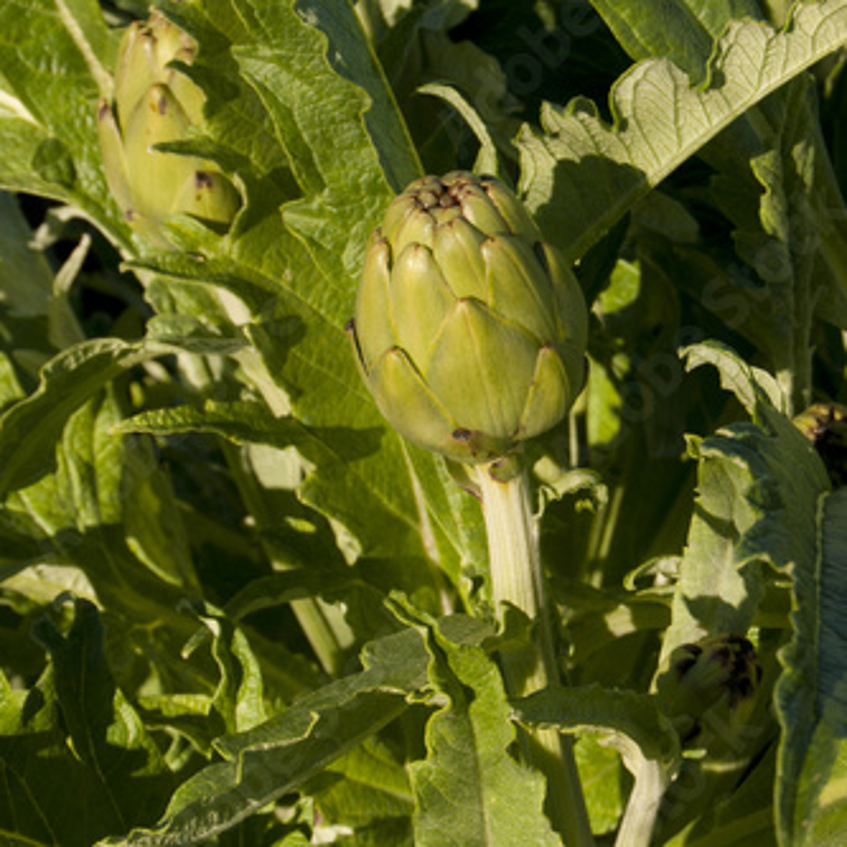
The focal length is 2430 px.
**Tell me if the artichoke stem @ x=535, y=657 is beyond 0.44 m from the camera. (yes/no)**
Yes.

